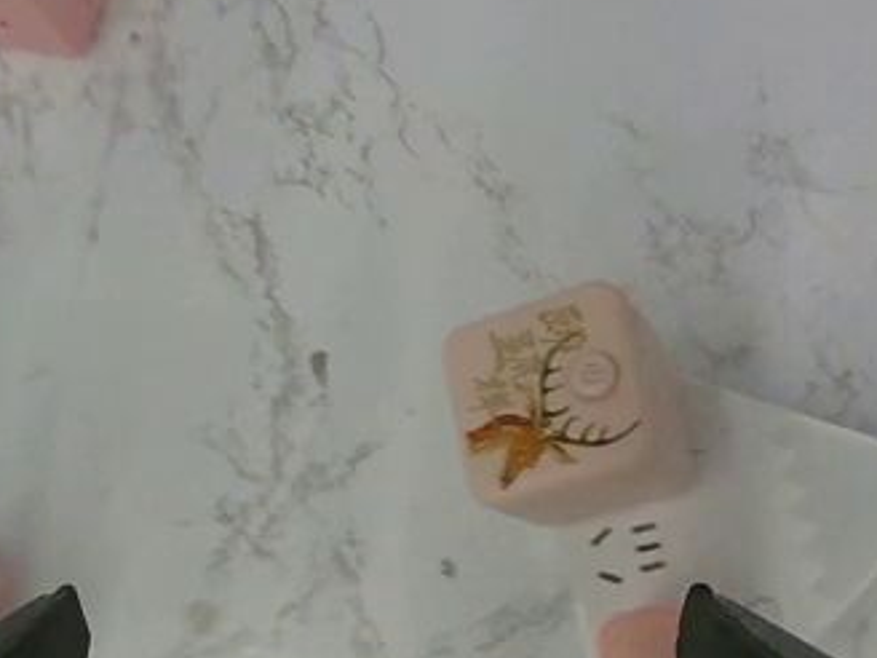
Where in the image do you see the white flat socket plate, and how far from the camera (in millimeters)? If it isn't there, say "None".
<824, 520>, 315 mm
